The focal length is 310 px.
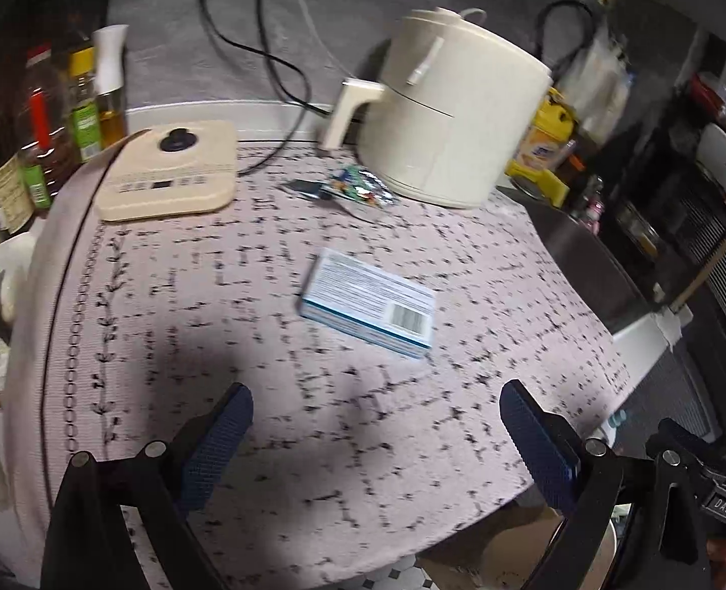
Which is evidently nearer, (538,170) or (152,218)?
(152,218)

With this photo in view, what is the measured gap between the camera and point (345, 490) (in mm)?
172

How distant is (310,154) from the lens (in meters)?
0.434

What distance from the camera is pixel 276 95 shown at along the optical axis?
16.74 inches

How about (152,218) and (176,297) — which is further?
(152,218)

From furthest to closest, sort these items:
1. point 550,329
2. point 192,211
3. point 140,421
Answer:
1. point 550,329
2. point 192,211
3. point 140,421

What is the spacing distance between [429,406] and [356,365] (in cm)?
6.5

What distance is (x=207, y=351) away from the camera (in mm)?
207

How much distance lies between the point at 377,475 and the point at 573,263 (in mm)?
512

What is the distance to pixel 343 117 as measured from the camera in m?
0.371

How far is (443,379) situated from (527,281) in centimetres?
21.9

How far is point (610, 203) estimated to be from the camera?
1.900 ft

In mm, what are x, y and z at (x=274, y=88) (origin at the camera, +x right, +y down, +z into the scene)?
(-148, -339, 414)

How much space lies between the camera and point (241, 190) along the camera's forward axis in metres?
0.337

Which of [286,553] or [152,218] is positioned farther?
[152,218]

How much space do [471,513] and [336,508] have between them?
99 mm

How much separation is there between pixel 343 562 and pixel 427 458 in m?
0.097

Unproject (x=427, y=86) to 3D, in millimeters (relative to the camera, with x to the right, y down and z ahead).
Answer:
(71, -237, 290)

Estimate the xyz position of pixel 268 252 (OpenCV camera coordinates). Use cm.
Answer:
(-9.0, -4.0, 28.4)

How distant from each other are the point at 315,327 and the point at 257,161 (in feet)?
0.904

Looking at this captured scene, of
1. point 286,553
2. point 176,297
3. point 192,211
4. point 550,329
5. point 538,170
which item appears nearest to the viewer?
point 286,553

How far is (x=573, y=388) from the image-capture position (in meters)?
0.276

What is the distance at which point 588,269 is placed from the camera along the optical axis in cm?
49.1
